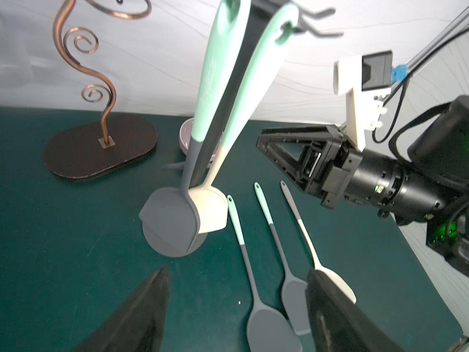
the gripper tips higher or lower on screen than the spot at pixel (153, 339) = higher
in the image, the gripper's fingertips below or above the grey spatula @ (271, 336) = above
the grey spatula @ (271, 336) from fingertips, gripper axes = right 62 millimetres, down 332 millimetres, forward 132 millimetres
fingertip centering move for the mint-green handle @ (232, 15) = left 3 millimetres, up 109 millimetres
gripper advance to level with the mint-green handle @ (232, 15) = 66 millimetres
